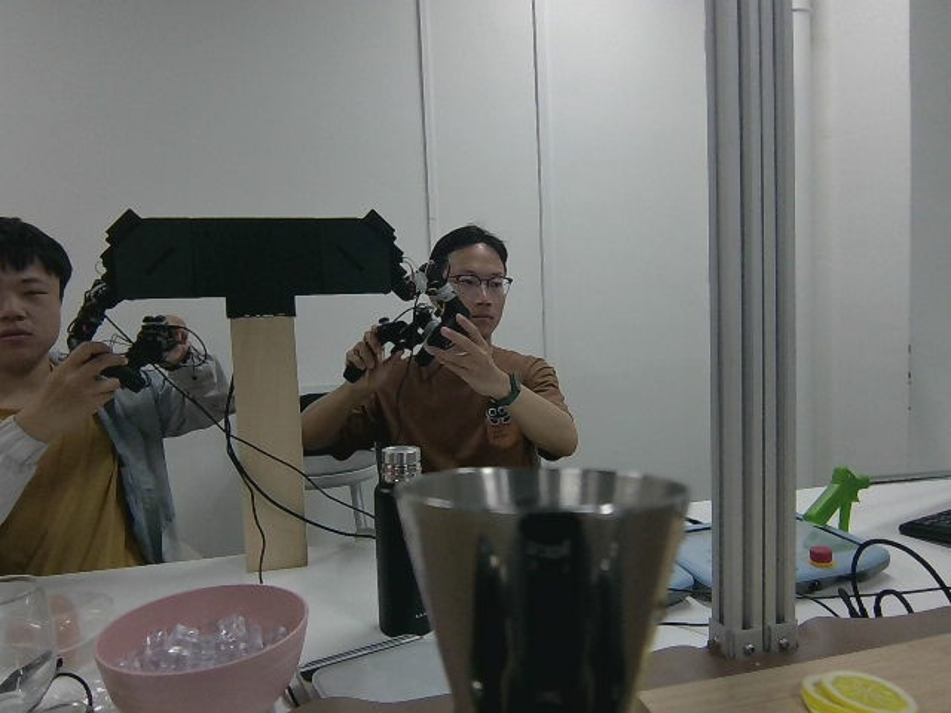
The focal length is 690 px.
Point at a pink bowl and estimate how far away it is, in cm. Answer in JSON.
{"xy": [248, 684], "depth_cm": 60.7}
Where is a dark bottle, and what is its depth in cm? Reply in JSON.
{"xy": [397, 590], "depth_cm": 83.0}
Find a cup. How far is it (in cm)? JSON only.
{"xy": [27, 639], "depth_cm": 52.2}
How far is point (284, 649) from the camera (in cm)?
63.1
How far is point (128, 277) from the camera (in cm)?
100.6
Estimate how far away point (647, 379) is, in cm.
268.2
